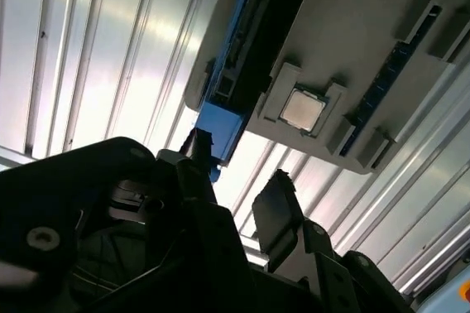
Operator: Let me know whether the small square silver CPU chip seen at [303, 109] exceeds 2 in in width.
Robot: no
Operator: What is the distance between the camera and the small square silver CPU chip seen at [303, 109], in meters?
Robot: 0.304 m
